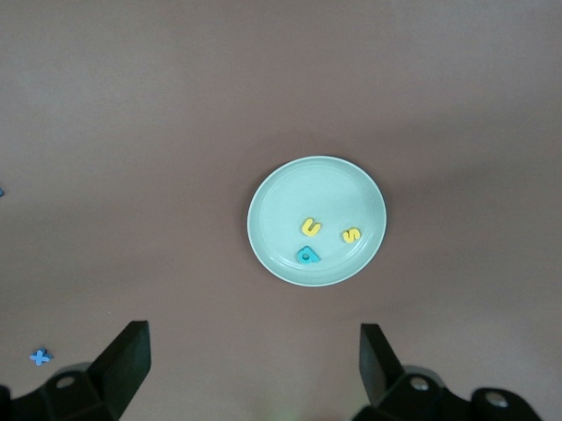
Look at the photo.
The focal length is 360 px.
[request] Please give the horizontal and the vertical move that line up the jaws with the round mint-green plate seen at 326,190.
[reply] Right: 7.8 centimetres, up: 3.5 centimetres
[request] Depth estimate for the round mint-green plate seen at 326,190, please.
[reply] ~51.4 centimetres
